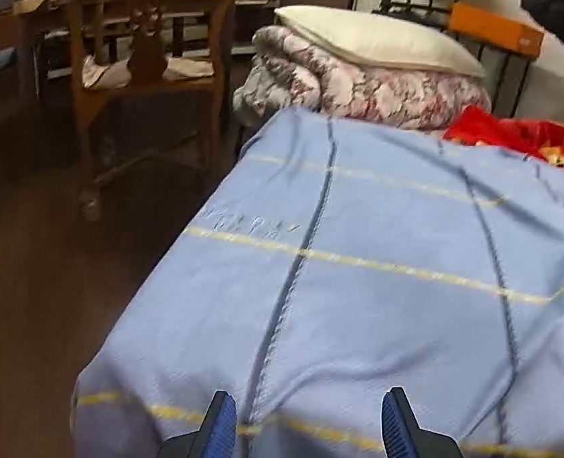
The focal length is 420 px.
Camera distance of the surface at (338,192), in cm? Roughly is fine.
41

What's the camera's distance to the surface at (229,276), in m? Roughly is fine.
0.29

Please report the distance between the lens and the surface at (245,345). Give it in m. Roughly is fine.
0.24

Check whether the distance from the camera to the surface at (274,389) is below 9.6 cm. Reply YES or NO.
NO

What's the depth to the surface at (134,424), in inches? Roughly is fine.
8

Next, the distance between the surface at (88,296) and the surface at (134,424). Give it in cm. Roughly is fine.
84

